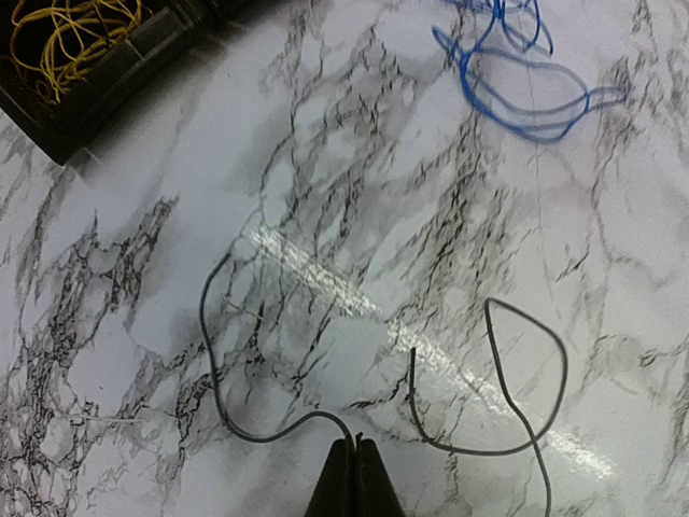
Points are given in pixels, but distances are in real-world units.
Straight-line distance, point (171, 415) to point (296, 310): 8.3 cm.
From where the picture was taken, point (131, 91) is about 16.1 cm away.
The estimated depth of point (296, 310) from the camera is 15.8 cm.
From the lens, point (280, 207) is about 16.7 cm away.
